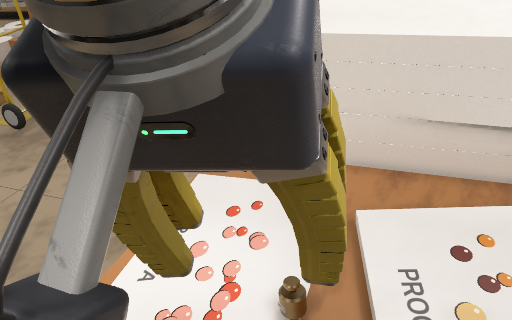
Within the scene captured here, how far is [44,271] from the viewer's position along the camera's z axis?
98 mm

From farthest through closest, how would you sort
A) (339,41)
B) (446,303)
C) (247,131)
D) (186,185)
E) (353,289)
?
(339,41)
(353,289)
(446,303)
(186,185)
(247,131)

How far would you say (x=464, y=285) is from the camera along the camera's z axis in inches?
18.61

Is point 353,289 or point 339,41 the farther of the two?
point 339,41

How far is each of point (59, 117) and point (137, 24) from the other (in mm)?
53

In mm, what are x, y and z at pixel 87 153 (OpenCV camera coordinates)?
(-41, -2, 107)

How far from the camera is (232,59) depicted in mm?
112

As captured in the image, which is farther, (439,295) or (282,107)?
(439,295)

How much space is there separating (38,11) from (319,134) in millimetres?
89

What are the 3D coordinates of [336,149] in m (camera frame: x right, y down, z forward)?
(0.034, -0.004, 0.187)

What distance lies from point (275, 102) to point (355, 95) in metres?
0.583

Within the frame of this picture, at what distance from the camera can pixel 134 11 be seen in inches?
3.79

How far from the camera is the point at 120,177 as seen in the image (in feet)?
0.351

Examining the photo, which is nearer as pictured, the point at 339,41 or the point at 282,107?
the point at 282,107

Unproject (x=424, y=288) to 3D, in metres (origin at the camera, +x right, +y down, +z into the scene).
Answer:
(0.180, 0.138, 0.475)

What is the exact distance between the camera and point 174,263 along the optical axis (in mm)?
235

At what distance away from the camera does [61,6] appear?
97 millimetres

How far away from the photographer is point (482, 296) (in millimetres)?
458

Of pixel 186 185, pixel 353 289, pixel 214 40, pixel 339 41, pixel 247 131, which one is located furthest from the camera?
pixel 339 41

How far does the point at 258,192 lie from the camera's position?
2.288ft

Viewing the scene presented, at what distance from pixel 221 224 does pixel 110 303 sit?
1.784 feet

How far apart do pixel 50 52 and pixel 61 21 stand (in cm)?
2.4

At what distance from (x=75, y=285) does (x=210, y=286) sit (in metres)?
0.457
